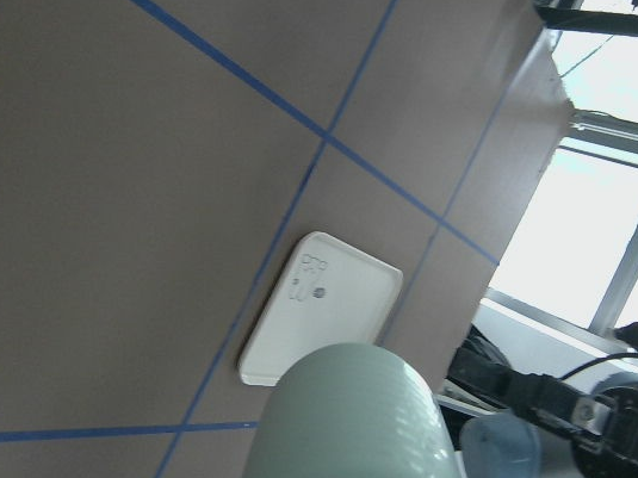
Prompt: What's the spatial distance between pixel x=322, y=203 and pixel x=525, y=143, in millimeters? Number only.
Response: 563

Prompt: If you stretched a string from pixel x=469, y=49 straight to pixel x=76, y=129, how long would it be, in millimeters? Number only.
Response: 586

Prompt: What's the camera's distance to pixel x=76, y=129, in millimeters? Number only.
Response: 442

Prompt: Measure the straight-line distance from pixel x=198, y=293 to pixel x=112, y=0. In millimeters, please. Number only.
Response: 306

Prompt: Tell me the distance from the viewpoint to pixel x=525, y=143. In millimeters, please. Number only.
Response: 1075

Prompt: Which is closer to where the photo was taken from, pixel x=322, y=203 or pixel x=90, y=84?
Response: pixel x=90, y=84

Prompt: Does pixel x=469, y=49 appear closer to the camera than pixel x=198, y=293 in this picture? Reply YES or NO.
Response: NO

